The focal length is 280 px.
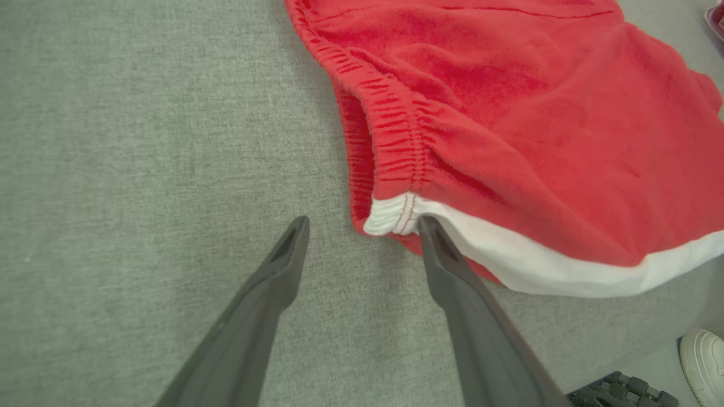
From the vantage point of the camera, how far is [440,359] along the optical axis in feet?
0.363

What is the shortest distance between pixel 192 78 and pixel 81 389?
4.65 inches

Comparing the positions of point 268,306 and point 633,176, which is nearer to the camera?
point 268,306

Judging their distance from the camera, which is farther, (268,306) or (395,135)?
(395,135)

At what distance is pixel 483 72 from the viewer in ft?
0.434

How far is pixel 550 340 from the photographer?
0.128m

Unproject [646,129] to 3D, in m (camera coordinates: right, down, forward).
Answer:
(0.172, -0.040, 0.157)

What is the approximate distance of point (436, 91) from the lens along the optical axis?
0.401 feet

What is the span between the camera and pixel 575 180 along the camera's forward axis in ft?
0.442

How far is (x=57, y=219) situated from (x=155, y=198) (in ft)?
0.109

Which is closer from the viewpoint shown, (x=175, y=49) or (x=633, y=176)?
(x=175, y=49)

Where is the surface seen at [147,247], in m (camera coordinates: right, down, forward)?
(-0.075, 0.019, 0.095)

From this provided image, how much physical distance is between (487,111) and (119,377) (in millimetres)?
181

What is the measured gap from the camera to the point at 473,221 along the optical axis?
11.0 cm

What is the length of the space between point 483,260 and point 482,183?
0.111 ft

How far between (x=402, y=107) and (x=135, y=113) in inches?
3.99

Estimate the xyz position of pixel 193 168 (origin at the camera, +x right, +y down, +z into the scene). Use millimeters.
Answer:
(-63, -10, 103)

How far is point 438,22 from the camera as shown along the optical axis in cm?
12.6

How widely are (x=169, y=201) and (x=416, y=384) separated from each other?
0.118 meters

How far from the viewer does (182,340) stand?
93 millimetres

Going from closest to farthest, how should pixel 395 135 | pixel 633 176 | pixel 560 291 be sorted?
pixel 395 135 → pixel 560 291 → pixel 633 176

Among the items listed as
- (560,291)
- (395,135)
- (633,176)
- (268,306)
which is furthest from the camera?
(633,176)

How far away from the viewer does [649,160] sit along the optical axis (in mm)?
150
